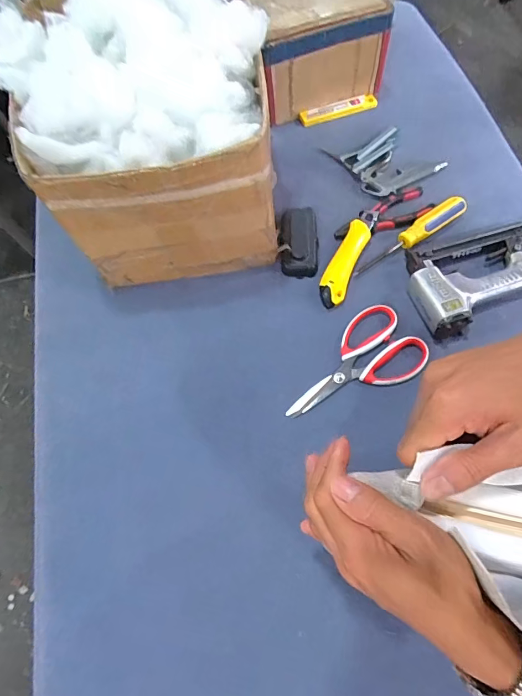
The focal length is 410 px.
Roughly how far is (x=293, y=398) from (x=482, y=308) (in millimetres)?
280

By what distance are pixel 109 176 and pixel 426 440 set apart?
14.67 inches

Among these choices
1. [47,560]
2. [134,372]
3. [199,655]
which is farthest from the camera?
[134,372]

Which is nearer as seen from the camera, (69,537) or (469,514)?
(469,514)

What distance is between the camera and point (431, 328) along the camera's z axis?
500 mm

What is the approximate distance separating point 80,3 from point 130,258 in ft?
0.815

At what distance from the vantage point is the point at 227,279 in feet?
1.880

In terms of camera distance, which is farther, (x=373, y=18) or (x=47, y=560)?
(x=373, y=18)

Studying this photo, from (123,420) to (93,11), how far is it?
16.98 inches

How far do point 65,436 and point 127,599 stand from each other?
0.662 ft

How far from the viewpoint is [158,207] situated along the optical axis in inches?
18.18

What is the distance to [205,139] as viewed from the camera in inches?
17.55

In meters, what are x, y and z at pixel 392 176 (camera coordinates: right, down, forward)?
(0.205, -0.263, 0.627)

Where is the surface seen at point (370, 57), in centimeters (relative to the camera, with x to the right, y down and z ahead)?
(17.6, -45.6, 65.7)

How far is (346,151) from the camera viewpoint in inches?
25.74

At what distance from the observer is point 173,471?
487 millimetres

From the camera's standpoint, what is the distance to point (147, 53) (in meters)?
0.450

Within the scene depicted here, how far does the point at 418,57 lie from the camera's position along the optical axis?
0.739 meters

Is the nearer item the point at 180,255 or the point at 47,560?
the point at 47,560

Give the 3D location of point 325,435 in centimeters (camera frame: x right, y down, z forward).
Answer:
(7.9, 10.7, 48.0)

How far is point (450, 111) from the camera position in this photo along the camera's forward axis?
691 millimetres

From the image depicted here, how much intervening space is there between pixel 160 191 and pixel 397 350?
1.077ft

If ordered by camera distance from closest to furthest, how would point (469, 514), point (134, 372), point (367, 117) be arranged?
point (469, 514)
point (134, 372)
point (367, 117)
